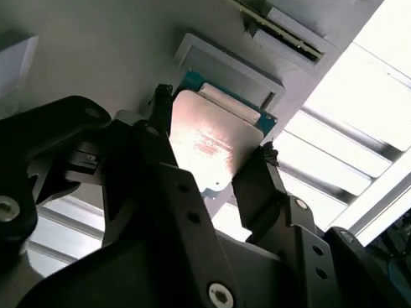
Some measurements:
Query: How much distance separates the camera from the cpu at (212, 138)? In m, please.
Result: 0.146 meters
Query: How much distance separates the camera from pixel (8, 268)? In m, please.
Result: 0.061 meters
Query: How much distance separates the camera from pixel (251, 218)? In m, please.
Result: 0.135 meters
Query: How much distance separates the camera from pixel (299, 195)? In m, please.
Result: 0.229 meters
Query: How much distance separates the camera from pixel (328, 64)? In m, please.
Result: 0.176 meters
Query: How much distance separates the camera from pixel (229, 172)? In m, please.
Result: 0.155 meters
